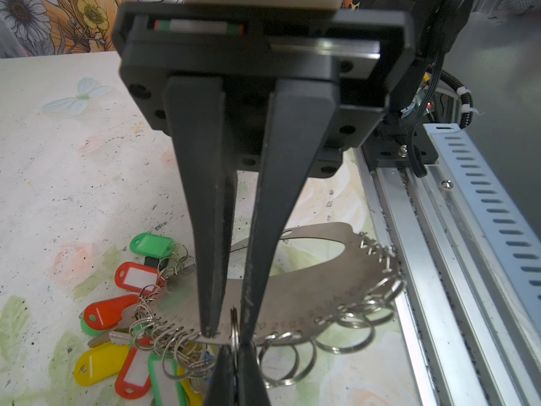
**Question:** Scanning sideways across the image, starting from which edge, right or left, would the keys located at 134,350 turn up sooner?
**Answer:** left

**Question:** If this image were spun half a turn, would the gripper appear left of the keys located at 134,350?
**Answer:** yes

